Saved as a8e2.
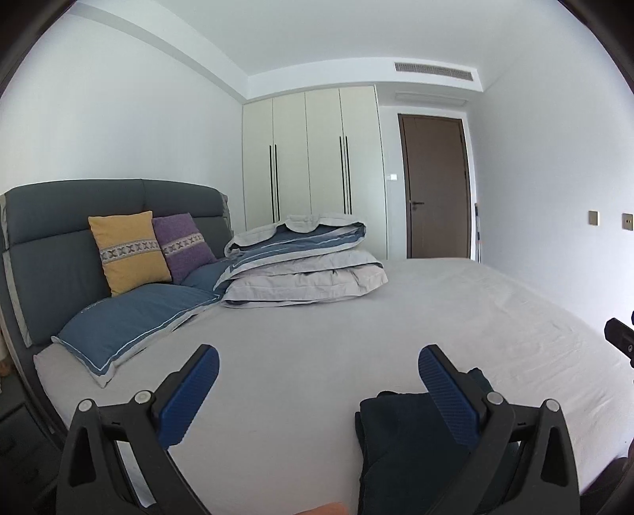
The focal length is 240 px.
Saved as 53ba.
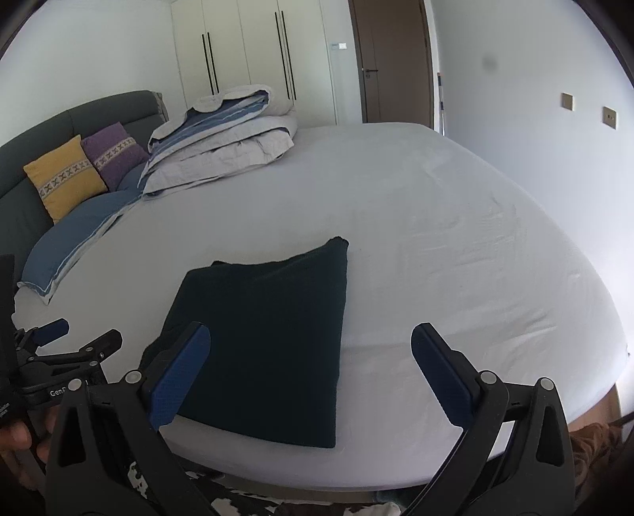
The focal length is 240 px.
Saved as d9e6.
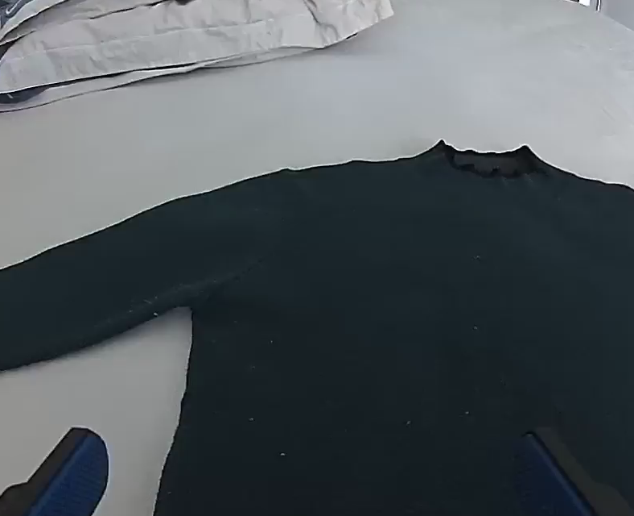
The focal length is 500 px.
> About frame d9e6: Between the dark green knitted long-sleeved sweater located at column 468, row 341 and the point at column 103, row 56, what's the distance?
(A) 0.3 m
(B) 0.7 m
B
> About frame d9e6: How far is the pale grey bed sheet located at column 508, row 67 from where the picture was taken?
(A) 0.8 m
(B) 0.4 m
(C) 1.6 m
A
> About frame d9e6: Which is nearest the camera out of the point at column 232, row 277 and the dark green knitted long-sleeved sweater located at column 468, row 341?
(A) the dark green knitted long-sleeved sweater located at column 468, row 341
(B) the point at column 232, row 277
A
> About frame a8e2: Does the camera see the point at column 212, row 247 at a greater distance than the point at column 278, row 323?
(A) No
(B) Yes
B
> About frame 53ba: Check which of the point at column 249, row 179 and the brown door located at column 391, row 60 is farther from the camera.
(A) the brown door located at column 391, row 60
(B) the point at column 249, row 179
A
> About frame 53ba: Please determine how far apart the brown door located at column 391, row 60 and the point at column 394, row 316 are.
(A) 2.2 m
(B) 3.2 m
B
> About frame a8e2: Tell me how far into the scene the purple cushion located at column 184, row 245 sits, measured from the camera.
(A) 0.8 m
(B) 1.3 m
B
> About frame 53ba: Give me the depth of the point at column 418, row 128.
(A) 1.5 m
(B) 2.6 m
A
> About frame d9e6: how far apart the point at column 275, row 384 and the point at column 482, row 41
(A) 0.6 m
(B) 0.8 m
B
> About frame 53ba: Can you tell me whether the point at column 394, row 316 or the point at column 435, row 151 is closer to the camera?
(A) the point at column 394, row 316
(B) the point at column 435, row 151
A
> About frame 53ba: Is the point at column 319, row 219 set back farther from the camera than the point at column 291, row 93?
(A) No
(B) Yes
A
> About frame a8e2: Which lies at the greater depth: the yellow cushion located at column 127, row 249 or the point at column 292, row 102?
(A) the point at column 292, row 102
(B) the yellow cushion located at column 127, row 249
A
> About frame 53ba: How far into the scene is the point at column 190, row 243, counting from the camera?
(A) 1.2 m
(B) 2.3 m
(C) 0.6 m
C
